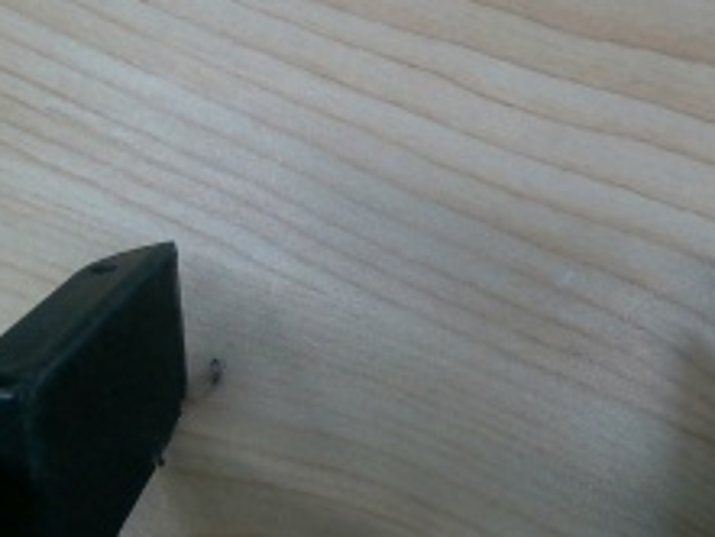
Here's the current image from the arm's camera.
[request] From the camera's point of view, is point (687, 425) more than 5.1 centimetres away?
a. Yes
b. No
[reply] a
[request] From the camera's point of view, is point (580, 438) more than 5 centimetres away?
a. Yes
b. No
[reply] a
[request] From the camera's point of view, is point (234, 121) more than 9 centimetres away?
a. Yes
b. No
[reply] a
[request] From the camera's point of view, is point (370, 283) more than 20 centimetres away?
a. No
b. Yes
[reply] a
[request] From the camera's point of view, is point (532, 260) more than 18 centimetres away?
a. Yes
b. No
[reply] b
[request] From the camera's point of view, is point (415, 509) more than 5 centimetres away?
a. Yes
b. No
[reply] a
